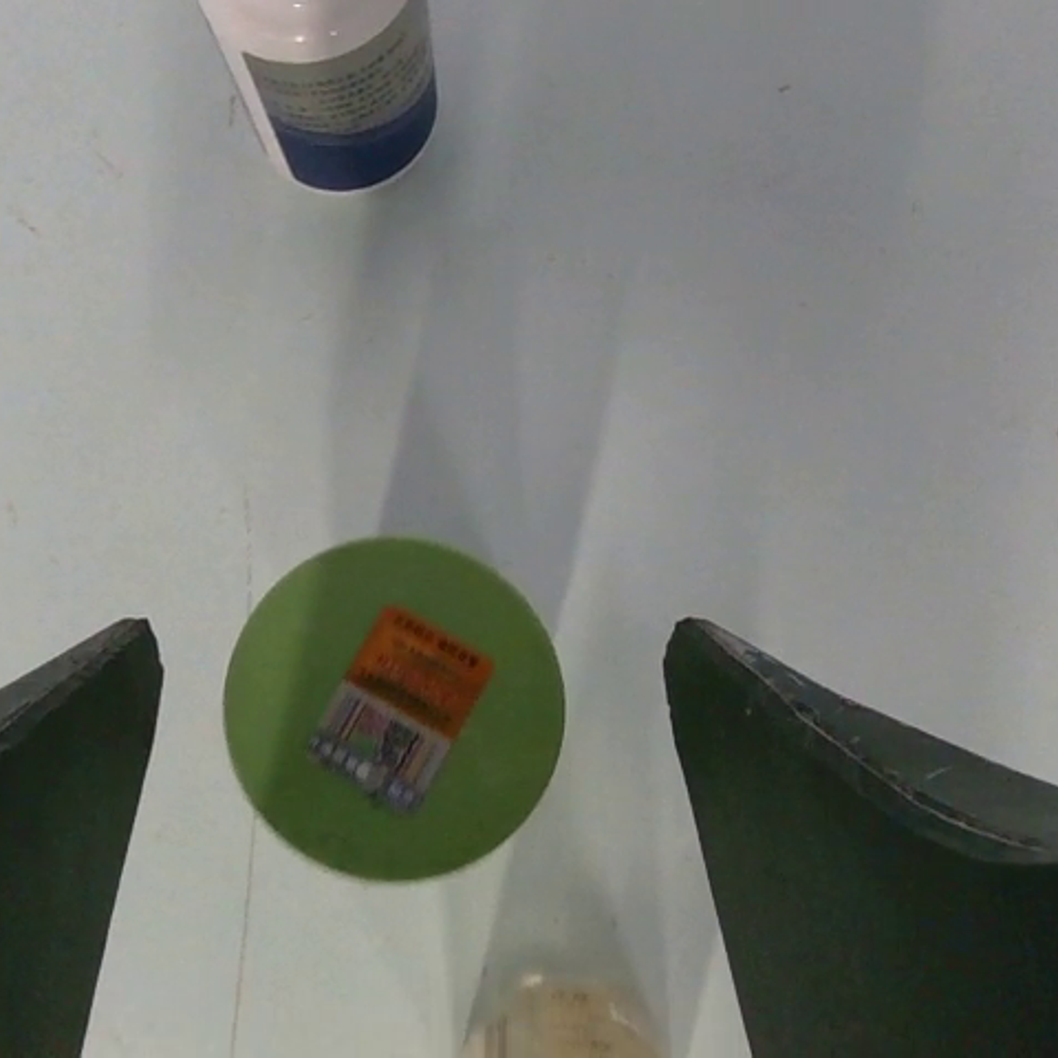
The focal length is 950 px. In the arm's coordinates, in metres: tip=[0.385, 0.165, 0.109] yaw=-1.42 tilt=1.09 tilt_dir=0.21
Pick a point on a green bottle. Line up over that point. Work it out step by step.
Green bottle: at (395, 706)
Where the gripper would land: (412, 641)
Error right in the image ~ -0.001 m
Error up in the image ~ -0.011 m
Image right, in the arm's axes = (cos(yaw), sin(yaw)) = (cos(-1.42), sin(-1.42)) = (0.150, -0.989)
Image up, in the arm's axes = (-sin(yaw), cos(yaw)) = (0.989, 0.150)
Move = error right * image right + error up * image up = -0.001 * (0.150, -0.989) + (-0.011) * (0.989, 0.150) = (-0.011, -0.001) m
New position = tip + move = (0.385, 0.165) + (-0.011, -0.001) = (0.374, 0.164) m
Distance to move = sqrt((-0.011)**2 + (-0.001)**2) = 0.011 m
Lined up to begin with (within 0.02 m)? 0.011 < 0.02, so yes
